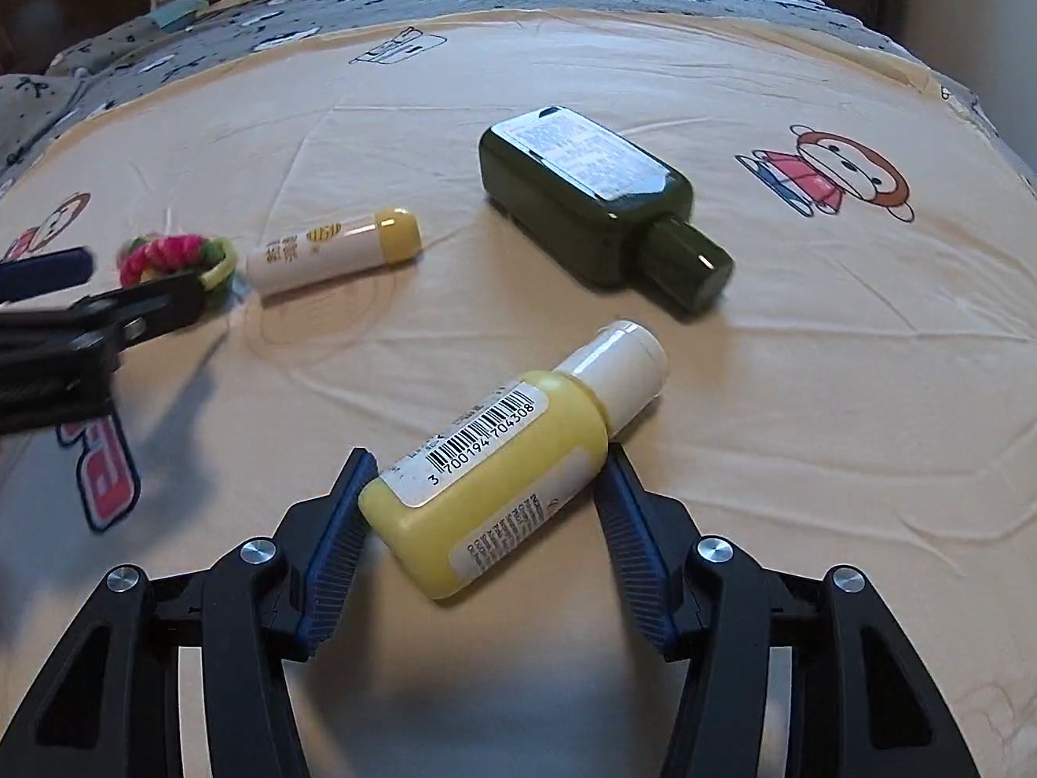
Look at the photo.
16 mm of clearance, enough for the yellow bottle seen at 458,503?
No.
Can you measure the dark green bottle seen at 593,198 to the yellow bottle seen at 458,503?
104 mm.
